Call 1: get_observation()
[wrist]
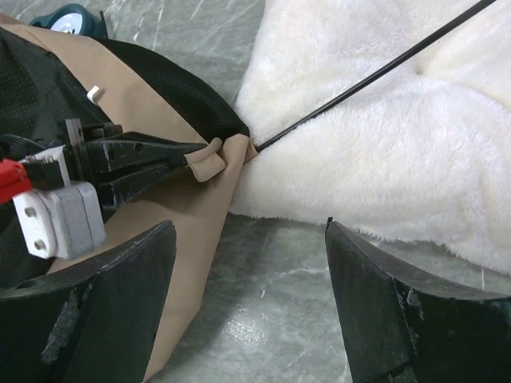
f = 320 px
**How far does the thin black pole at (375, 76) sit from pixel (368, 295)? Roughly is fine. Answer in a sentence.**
The distance of pixel (368, 295) from the thin black pole at (375, 76) is about 0.24 m.

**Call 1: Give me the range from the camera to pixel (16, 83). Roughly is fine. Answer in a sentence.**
Seen from the camera, pixel (16, 83) lies at a depth of 0.42 m.

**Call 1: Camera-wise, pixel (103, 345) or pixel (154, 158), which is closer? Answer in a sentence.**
Of pixel (103, 345) and pixel (154, 158), the lower depth value goes to pixel (103, 345).

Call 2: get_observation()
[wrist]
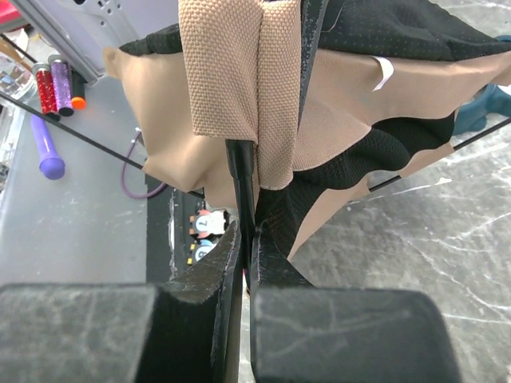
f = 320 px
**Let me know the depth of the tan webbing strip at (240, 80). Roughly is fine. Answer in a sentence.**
The estimated depth of the tan webbing strip at (240, 80) from the camera is 0.08 m.

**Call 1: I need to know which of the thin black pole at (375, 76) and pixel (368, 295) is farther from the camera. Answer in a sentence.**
As for the thin black pole at (375, 76) and pixel (368, 295), the farther away is the thin black pole at (375, 76).

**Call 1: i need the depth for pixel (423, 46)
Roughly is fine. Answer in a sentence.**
From the lens, pixel (423, 46) is about 0.25 m away.

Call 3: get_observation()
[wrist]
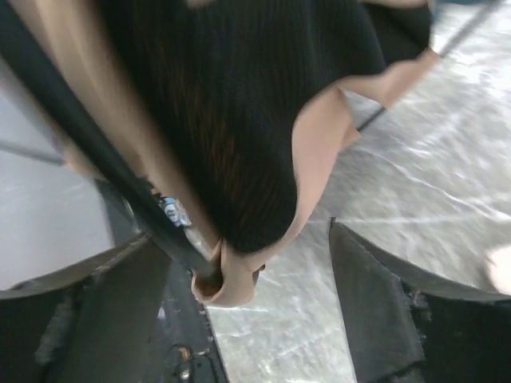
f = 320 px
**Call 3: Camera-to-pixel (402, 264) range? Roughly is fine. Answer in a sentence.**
The distance between the camera and pixel (402, 264) comes out to 0.09 m.

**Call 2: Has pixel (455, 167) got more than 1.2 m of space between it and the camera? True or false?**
False

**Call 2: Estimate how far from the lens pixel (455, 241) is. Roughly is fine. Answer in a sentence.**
Relative to the camera, pixel (455, 241) sits at a depth of 0.48 m.

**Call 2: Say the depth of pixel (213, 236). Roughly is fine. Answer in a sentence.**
Seen from the camera, pixel (213, 236) lies at a depth of 0.56 m.

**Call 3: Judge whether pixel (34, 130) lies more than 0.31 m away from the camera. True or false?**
True

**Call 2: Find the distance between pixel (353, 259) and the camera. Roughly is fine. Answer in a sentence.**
Looking through the camera, pixel (353, 259) is about 0.50 m away.

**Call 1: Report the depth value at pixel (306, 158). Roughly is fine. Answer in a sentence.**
Pixel (306, 158) is at a depth of 0.28 m.

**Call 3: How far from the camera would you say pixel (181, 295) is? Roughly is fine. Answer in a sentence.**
Looking through the camera, pixel (181, 295) is about 0.48 m away.

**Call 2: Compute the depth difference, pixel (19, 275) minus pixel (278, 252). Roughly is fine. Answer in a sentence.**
Pixel (19, 275) is farther from the camera than pixel (278, 252) by 0.53 m.

